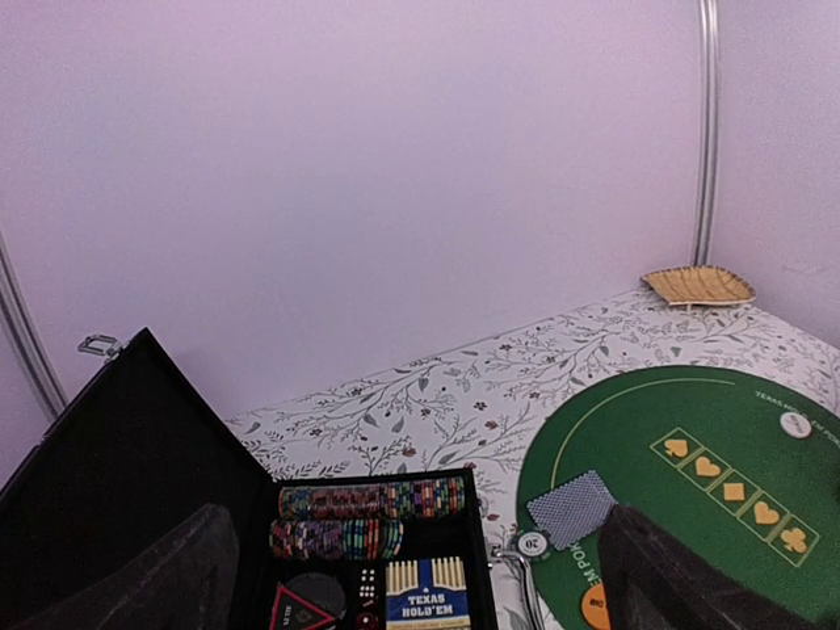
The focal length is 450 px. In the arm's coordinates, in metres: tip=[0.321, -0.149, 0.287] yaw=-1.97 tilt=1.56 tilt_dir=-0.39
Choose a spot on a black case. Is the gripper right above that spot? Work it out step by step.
Black case: pixel (138, 453)
Where the gripper would land: below the image
Gap right in the image ≈ -0.228 m
Gap up in the image ≈ 0.146 m
Image right, in the arm's axes = (cos(yaw), sin(yaw)) = (cos(-1.97), sin(-1.97)) = (-0.389, -0.921)
Image up, in the arm's axes = (-sin(yaw), cos(yaw)) = (0.921, -0.389)
Move = gap right × image right + gap up × image up = -0.228 × (-0.389, -0.921) + 0.146 × (0.921, -0.389) = (0.223, 0.153) m
Target = tip + move = (0.321, -0.149) + (0.223, 0.153) = (0.544, 0.004) m
Distance to move = √(0.223² + 0.153²) = 0.270 m
Lined up (within 0.02 m)? 0.270 ≥ 0.02, so no
